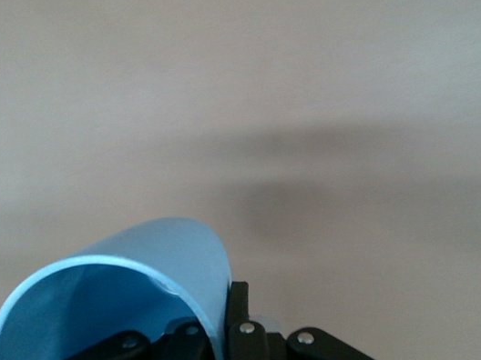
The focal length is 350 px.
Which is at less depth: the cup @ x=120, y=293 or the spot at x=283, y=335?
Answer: the cup @ x=120, y=293
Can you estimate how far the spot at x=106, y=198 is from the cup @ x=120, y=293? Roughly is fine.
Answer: around 13 inches
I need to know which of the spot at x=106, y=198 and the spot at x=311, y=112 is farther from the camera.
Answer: the spot at x=106, y=198
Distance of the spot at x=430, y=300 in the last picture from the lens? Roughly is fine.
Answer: around 13 inches
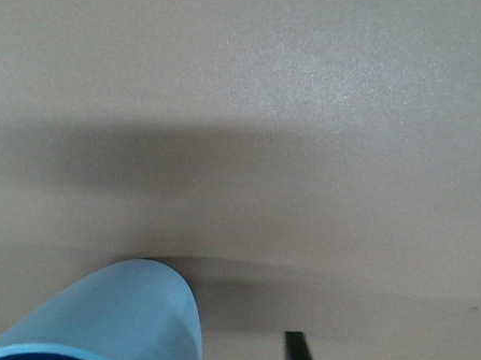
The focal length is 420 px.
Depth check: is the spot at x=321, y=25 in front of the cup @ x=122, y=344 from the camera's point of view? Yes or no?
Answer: no
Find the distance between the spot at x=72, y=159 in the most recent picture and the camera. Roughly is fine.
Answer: around 8 inches
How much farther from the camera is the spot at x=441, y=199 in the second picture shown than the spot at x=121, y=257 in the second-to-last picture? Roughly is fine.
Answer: 3 inches
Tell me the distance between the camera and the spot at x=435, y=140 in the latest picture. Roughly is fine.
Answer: around 7 inches
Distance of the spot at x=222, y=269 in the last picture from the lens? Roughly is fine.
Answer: around 8 inches
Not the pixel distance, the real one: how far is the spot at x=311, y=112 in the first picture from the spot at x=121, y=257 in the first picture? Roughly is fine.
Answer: around 11 inches
